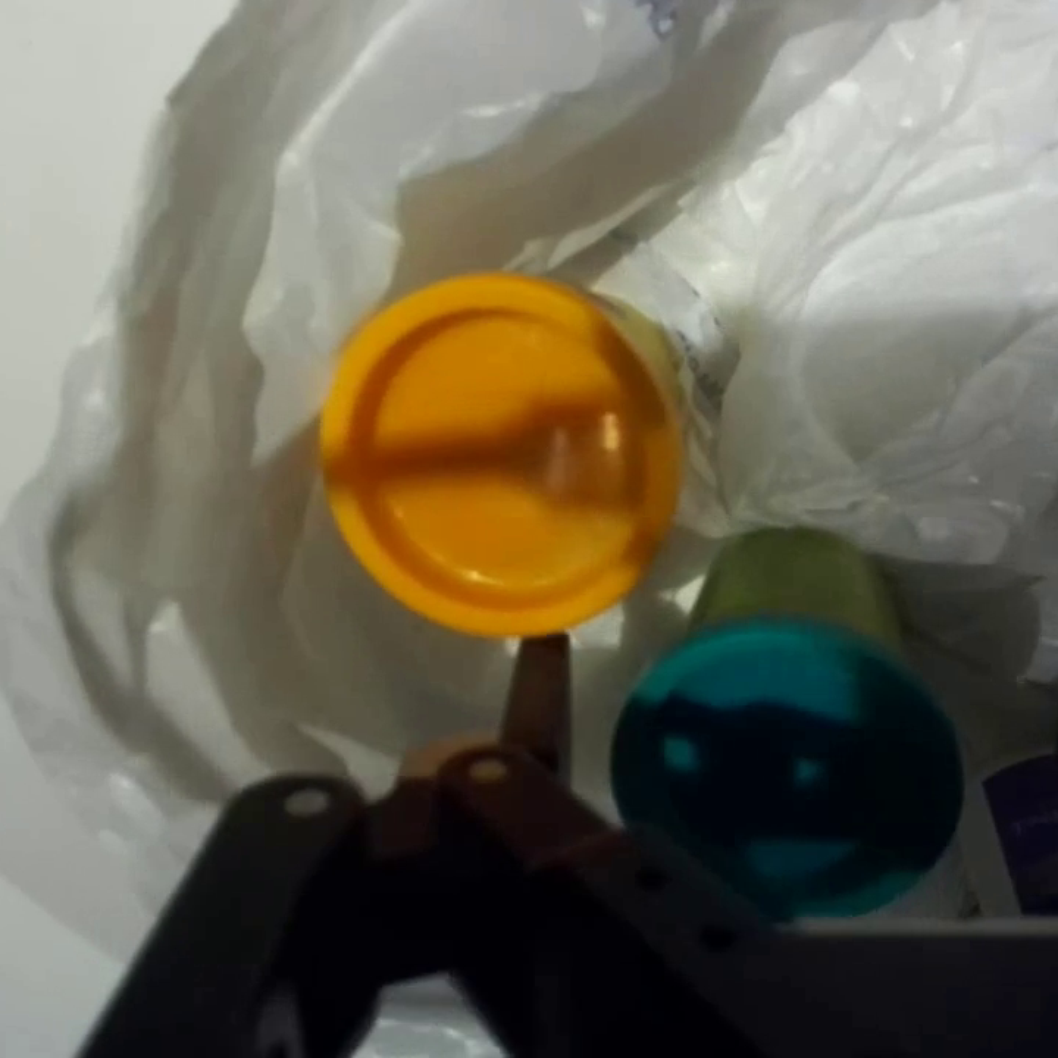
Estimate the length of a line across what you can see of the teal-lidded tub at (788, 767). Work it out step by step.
Actual size ≈ 4.7 cm
Edges: (676, 643), (957, 827)
Apparent size = √((957 - 676)² + (827 - 643)²) = 336 px
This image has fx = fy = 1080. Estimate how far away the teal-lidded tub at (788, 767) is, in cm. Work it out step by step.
Distance from the camera = focal length · actual size / apparent size = 1080 · 4.7 / 336 = 15.1 cm
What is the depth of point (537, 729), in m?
0.130
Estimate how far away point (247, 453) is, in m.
0.141
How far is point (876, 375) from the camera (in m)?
0.176
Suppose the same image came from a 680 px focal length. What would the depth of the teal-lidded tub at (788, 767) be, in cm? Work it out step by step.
Distance from the camera = focal length · actual size / apparent size = 680 · 4.7 / 336 = 9.5 cm
